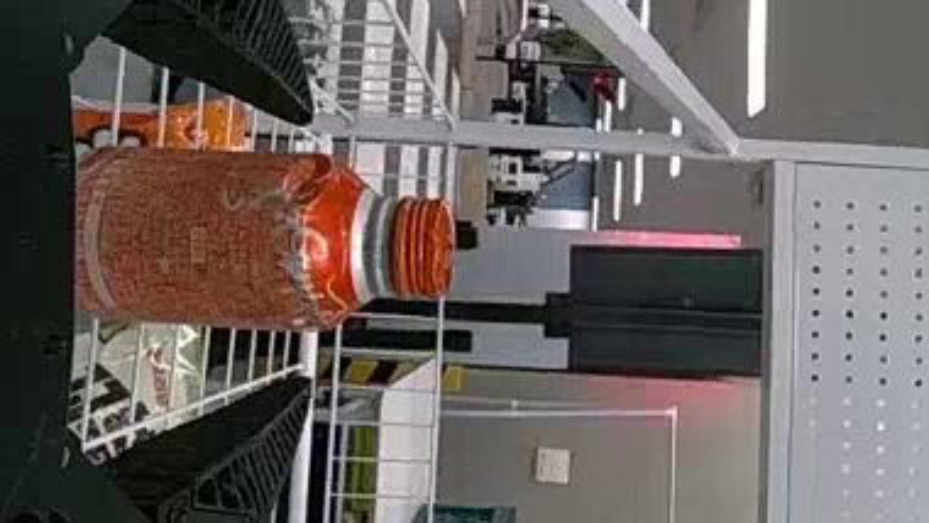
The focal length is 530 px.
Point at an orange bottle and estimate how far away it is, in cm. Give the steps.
Pixel: (231, 238)
Endpoints: (262, 325), (267, 154)
Span in the image = sqrt((267 - 262)^2 + (325 - 154)^2) = 171 px
True span: about 6.0 cm
Depth = focal length * true span / span in the image = 530 * 6.0 / 171 = 18.6 cm
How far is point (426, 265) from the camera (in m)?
0.184
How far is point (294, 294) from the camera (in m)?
0.174
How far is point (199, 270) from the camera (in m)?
0.170
